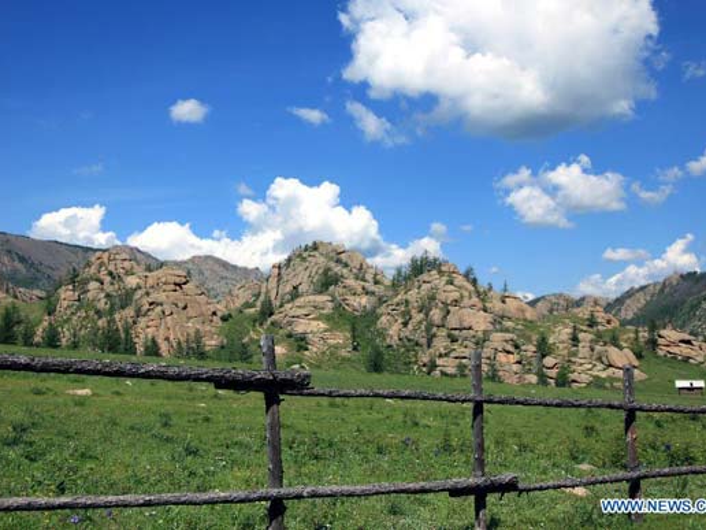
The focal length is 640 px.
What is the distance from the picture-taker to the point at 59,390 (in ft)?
96.0

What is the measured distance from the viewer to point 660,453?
2191cm

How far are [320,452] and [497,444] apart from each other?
8016mm

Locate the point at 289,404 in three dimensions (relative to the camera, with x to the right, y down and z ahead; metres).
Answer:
(-3.25, 7.12, 32.60)

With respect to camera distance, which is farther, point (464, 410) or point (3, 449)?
point (464, 410)

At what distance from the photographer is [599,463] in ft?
66.9

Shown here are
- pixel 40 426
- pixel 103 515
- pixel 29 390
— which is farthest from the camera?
pixel 29 390

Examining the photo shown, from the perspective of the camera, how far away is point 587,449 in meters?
22.2

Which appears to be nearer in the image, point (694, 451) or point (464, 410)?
point (694, 451)

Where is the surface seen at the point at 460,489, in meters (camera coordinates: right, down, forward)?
(1.62, 3.39, 9.75)

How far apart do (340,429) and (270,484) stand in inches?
665

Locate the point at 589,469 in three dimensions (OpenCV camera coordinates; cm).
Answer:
(689, 597, 1898)

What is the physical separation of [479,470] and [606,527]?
108 inches

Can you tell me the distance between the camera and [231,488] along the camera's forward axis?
13.3 metres

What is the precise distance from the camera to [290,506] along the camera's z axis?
1163 cm

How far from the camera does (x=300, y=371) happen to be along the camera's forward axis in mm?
8529

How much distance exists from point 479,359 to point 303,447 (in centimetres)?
997

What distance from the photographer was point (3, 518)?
30.5ft

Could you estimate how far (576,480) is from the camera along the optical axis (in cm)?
1128

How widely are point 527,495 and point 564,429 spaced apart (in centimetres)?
1836

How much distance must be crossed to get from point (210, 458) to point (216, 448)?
1.94 meters

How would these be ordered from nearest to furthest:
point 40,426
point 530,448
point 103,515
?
point 103,515
point 40,426
point 530,448

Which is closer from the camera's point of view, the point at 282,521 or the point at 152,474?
the point at 282,521
